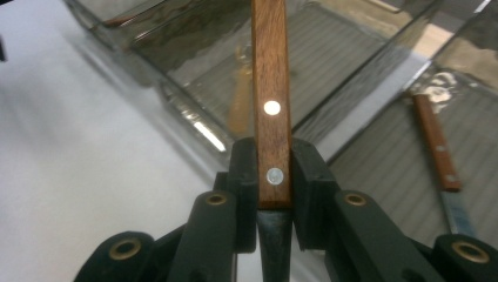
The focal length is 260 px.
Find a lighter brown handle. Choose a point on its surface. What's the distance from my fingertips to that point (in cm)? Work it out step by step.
Where the fingertips would meet: pixel (268, 155), depth ≈ 11.2 cm
Lighter brown handle: pixel (429, 123), depth ≈ 23.4 cm
Forward = object depth - fingertip depth = 23.4 - 11.2 = 12.2 cm
Right of the fingertips ≈ 15.8 cm
Down from the fingertips ≈ -2.2 cm
Total distance = √(forward² + right² + down²) = √(12.2² + 15.8² + (-2.2)²) = 20.1 cm
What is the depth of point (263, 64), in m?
0.09
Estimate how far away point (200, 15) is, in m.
0.27
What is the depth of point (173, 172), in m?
0.23
